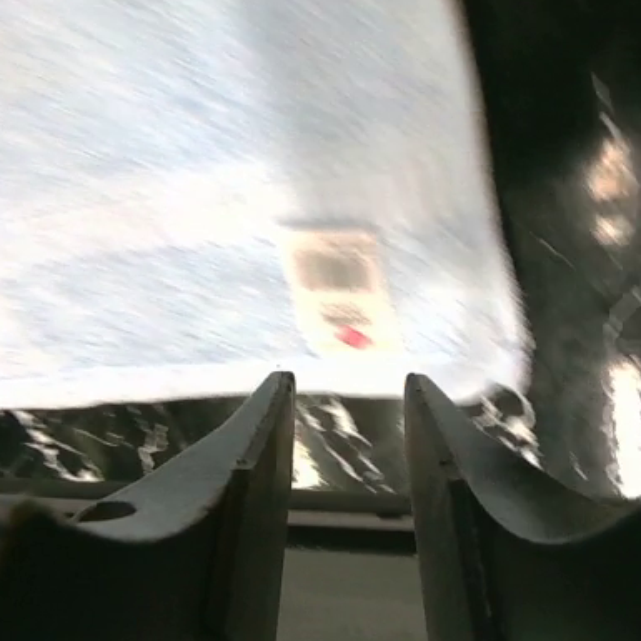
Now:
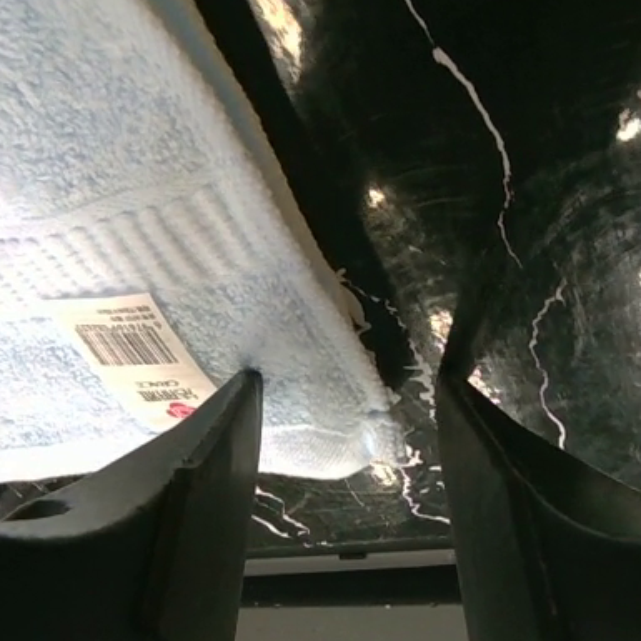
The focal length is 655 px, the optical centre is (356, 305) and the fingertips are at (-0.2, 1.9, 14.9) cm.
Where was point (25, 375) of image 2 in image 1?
[229, 293]
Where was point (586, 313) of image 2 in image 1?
out of view
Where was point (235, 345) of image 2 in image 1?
[417, 281]
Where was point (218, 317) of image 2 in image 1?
[413, 256]
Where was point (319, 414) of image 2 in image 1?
[464, 347]
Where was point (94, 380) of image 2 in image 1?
[287, 301]
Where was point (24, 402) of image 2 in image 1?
[217, 318]
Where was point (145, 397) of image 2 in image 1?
[325, 319]
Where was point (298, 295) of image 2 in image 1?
[478, 247]
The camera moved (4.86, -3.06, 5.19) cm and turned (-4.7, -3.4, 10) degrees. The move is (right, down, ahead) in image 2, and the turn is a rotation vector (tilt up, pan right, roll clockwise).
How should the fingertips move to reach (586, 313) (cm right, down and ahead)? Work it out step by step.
In image 1: out of view, so can't triangulate
Depth ≈ 12.9 cm
Right of the camera = (x - centre x) × depth / focal length = (586 - 356) × 12.9 / 655 = 4.5 cm
Down from the camera = (y - centre y) × depth / focal length = (313 - 305) × 12.9 / 655 = 0.2 cm
From the fingertips = (right, down, depth) - fingertips = (4.5, 0.2, 12.9) - (-0.2, 1.9, 14.9) = (4.7, -1.7, -2.0) cm
Between the fingers? no
